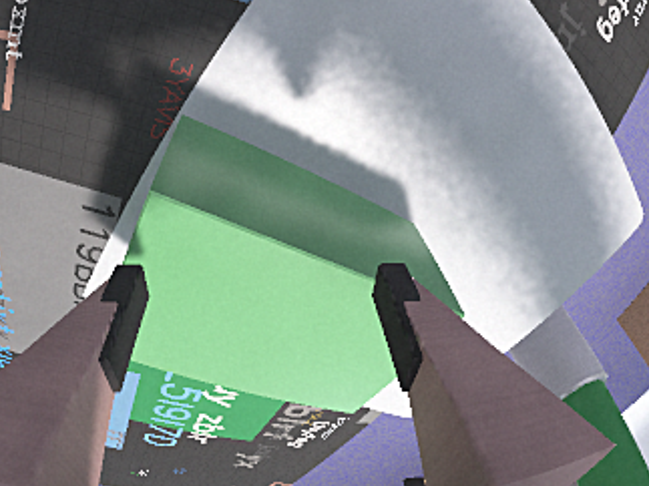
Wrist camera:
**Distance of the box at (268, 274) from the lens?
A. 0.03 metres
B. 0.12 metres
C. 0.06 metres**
B. 0.12 metres

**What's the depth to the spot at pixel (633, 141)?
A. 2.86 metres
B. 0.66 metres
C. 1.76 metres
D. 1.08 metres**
D. 1.08 metres

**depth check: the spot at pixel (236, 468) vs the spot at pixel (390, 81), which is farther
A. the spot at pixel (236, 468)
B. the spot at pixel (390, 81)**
A. the spot at pixel (236, 468)

